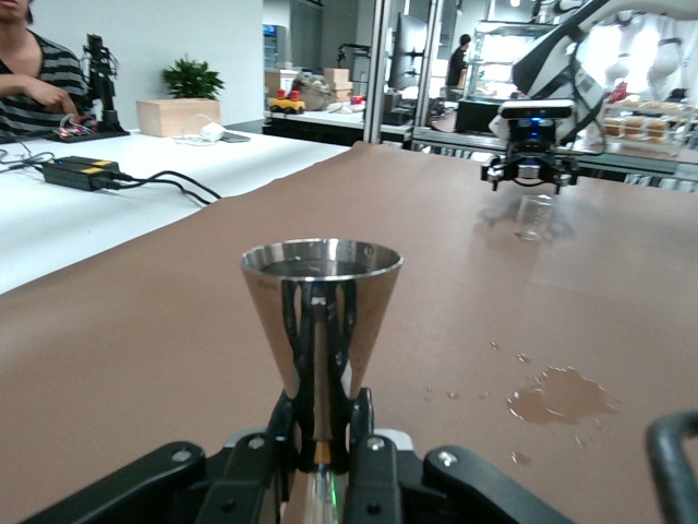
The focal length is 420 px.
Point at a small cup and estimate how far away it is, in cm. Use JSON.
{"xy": [534, 215], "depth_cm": 75.9}
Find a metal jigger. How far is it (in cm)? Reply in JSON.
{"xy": [321, 292], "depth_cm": 10.2}
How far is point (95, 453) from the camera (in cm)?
24.7
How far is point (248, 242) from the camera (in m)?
0.545
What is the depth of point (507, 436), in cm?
28.5
